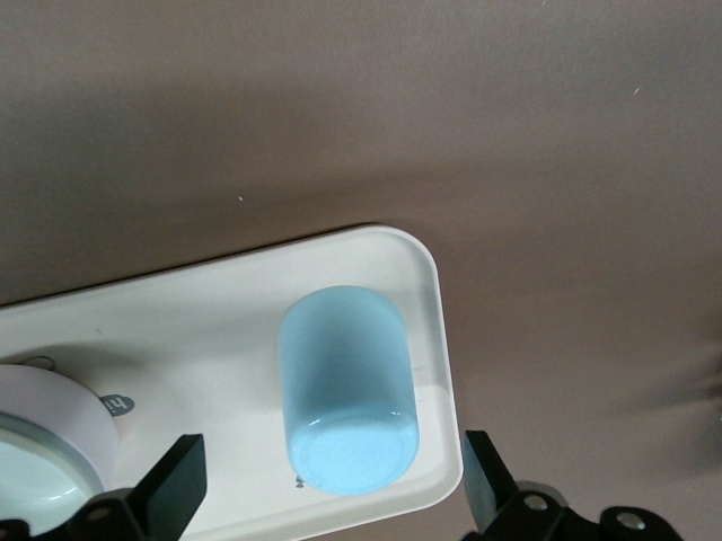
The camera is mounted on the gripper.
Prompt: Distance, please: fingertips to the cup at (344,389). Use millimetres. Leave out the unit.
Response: 21

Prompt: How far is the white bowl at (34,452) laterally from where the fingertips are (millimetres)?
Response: left: 136

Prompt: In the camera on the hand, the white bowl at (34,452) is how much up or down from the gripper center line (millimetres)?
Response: down: 19

